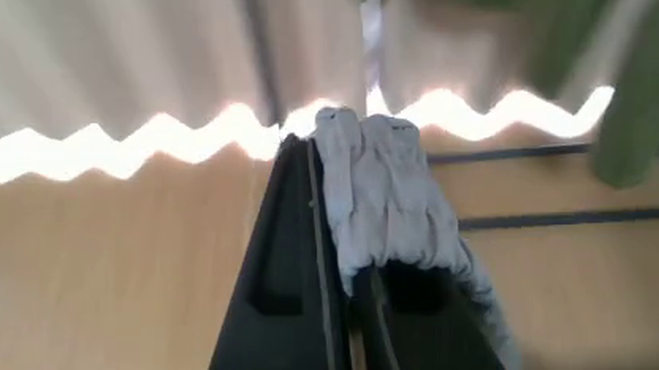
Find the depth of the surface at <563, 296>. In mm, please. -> I'd estimate 914 mm.
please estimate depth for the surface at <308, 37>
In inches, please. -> Maybe 36 in.
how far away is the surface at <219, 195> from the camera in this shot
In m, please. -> That's 1.09 m.
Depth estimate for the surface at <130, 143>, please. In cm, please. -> Close to 115 cm.
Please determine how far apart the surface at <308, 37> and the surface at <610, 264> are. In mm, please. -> Around 667 mm.
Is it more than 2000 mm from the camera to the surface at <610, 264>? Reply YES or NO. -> NO
